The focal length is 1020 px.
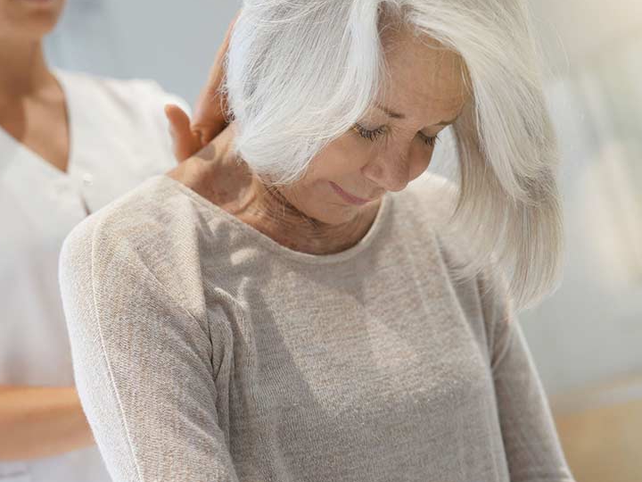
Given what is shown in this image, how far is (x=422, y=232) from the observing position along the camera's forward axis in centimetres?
121

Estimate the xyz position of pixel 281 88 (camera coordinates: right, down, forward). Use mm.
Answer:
(-38, -146, 974)

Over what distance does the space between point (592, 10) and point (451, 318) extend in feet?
2.95

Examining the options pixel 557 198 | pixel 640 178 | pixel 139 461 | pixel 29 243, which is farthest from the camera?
pixel 640 178

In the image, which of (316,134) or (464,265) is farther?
(464,265)

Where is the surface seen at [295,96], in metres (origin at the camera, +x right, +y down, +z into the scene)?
(-0.02, -0.14, 0.96)

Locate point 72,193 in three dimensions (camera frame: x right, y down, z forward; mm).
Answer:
(-342, -66, 1398)

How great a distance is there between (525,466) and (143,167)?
69cm

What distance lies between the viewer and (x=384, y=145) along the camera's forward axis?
1.01 meters

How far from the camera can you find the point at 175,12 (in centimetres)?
212

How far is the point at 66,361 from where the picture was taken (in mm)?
1364

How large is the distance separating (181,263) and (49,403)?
335mm

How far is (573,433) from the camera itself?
195 cm

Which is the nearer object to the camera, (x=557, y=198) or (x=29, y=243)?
(x=557, y=198)

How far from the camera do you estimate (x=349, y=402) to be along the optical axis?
104cm

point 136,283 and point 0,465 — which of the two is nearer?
point 136,283

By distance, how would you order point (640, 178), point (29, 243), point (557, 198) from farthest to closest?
point (640, 178) > point (29, 243) > point (557, 198)

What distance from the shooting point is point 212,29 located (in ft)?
6.93

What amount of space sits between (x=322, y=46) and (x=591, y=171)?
3.31 ft

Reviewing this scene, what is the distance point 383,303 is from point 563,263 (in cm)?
21

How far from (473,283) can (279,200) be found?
10.5 inches

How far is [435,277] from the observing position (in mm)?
1179

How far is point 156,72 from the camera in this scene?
2140 mm
